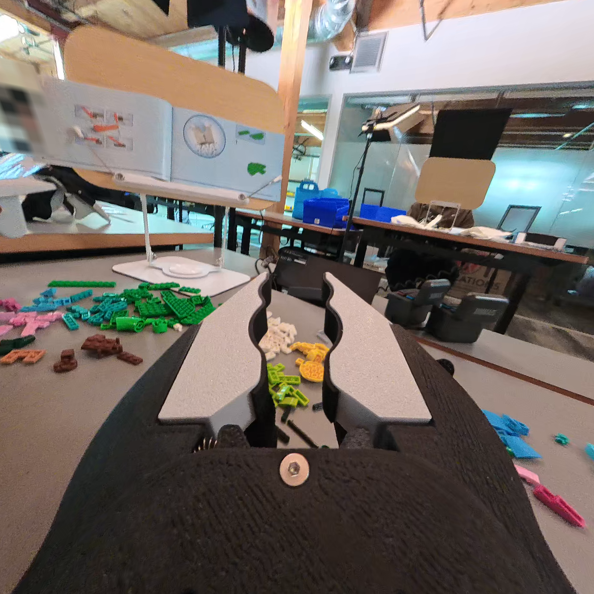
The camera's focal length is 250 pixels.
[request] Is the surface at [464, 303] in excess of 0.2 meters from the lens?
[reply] yes
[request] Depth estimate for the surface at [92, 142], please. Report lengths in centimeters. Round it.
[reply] 39 centimeters
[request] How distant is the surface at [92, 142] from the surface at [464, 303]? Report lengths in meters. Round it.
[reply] 0.62 meters
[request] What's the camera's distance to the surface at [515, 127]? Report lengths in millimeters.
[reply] 2965 millimeters
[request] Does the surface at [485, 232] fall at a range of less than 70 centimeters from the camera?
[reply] no
